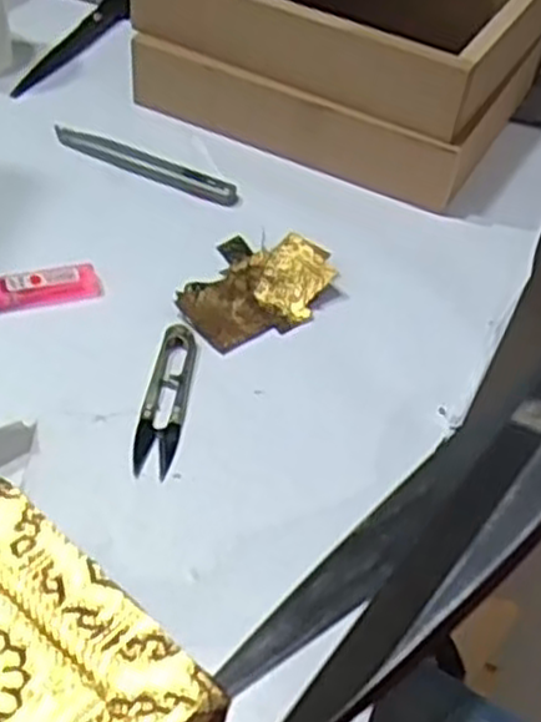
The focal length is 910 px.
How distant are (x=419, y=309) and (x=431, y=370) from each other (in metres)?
0.051

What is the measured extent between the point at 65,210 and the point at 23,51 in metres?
0.213

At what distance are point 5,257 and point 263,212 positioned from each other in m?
0.168

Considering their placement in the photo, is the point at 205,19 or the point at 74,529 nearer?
the point at 74,529

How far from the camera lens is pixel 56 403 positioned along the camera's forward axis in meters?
0.480

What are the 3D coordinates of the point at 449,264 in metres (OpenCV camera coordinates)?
(0.113, -0.060, 0.587)

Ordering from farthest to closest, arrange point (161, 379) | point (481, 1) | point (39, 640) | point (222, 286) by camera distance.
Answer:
point (481, 1) → point (222, 286) → point (161, 379) → point (39, 640)

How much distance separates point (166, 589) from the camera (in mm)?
406

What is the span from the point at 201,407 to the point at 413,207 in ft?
0.771

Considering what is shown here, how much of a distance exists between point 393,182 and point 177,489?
11.83 inches

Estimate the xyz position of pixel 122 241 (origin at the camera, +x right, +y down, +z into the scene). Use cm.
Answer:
(-9.4, -7.5, 57.2)

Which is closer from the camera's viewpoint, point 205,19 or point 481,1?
point 205,19

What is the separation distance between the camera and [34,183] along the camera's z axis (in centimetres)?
61.3

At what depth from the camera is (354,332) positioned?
540 mm

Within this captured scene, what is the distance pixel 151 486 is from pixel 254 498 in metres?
0.052

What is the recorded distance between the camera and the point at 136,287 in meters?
0.552

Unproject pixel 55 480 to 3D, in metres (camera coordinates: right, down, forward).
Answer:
(-0.107, 0.060, 0.443)

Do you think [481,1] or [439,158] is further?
[481,1]

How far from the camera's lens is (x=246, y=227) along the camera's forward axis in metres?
0.591

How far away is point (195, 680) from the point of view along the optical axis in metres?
0.118

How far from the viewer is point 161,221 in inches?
23.74

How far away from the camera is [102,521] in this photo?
43.1 cm

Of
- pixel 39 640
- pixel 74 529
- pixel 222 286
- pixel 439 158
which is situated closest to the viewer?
pixel 39 640
